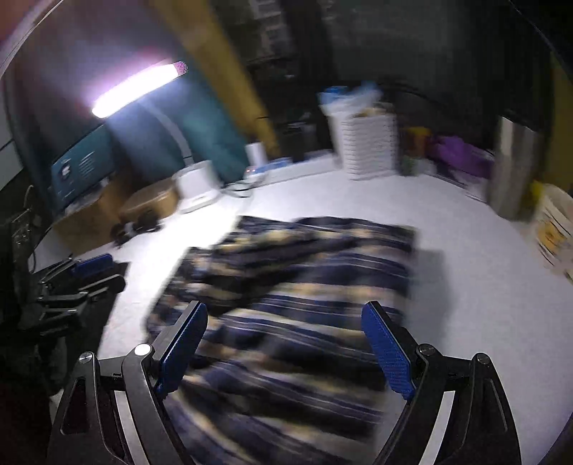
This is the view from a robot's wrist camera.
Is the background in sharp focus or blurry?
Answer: Somewhat blurry
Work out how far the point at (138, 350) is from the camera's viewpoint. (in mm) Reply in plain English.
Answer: Its depth is about 62mm.
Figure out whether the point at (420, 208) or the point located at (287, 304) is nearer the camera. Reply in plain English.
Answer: Should be the point located at (287, 304).
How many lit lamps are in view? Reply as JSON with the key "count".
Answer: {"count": 1}
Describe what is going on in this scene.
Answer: A crumpled dark navy cloth with lighter stripes lies on a white tabletop, with two blue-tipped gripper fingers reaching toward it. Behind it are a lit desk lamp, a white basket and various other items. Another robot arm or dark mechanical device is partly visible at the left edge.
